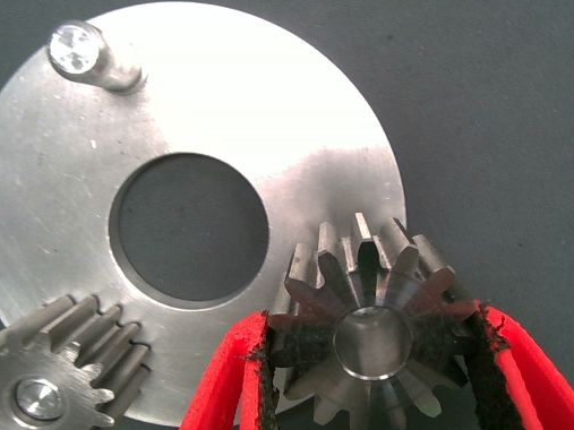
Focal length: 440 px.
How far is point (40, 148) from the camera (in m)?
0.13
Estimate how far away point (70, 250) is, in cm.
14.0
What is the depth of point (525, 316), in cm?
15.3
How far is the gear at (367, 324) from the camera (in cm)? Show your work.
Physical size ≈ 4.0 cm
Opposite edges: (274, 305), (473, 347)
Size in pixels = sqrt((473 - 274)^2 + (347 - 305)^2) = 203 px
Depth = focal length * physical size / size in pixels = 440 * 4.0 / 203 = 8.7 cm
